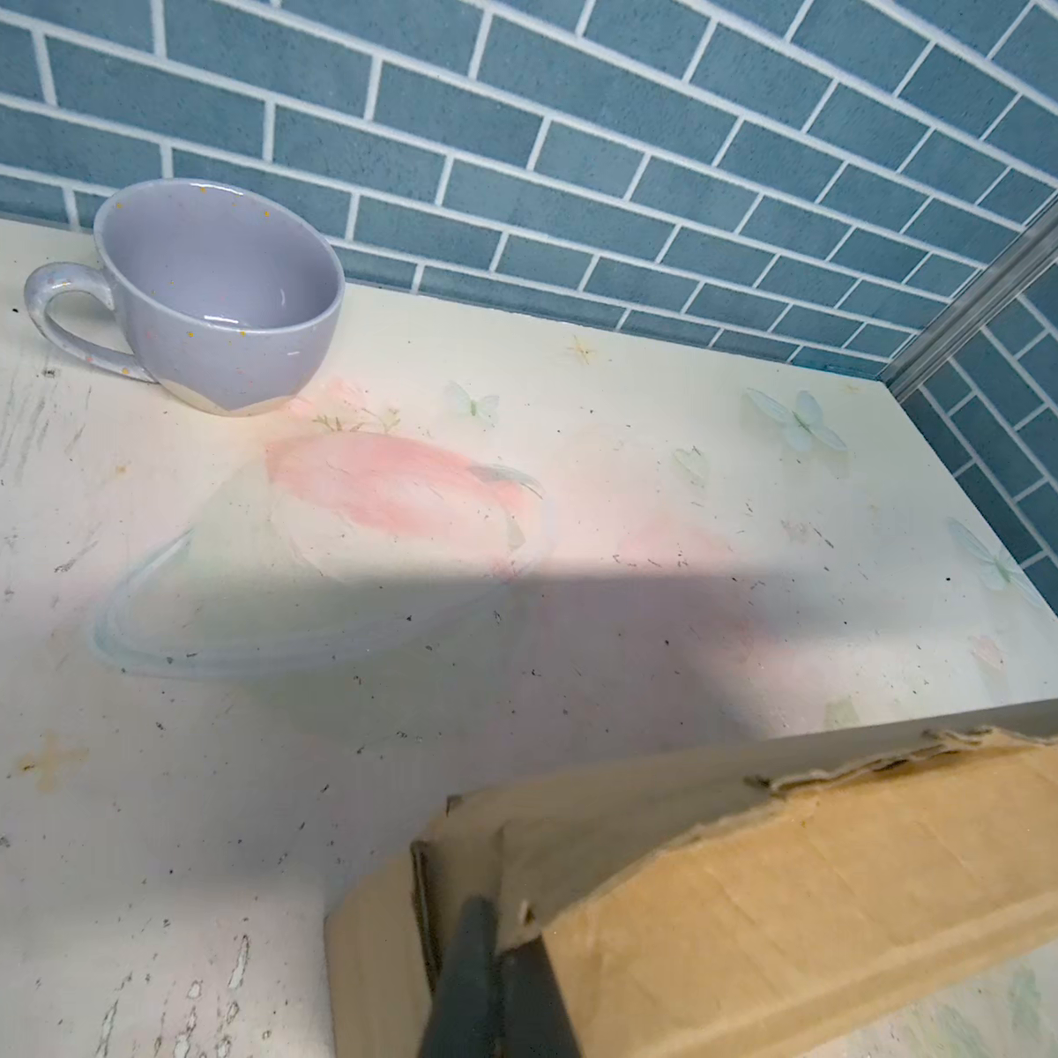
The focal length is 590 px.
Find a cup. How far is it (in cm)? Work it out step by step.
Location: (217, 280)
Endpoints: (149, 381), (230, 186)
Size in the image = sqrt((230 - 149)^2 + (381 - 186)^2) = 211 px
True size: about 12.0 cm
Distance = focal length * true size / size in the image = 590 * 12.0 / 211 = 33.6 cm
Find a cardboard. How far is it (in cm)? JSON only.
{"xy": [858, 916], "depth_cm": 11.9}
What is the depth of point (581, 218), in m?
0.51
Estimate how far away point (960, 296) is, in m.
0.70
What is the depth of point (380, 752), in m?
0.29
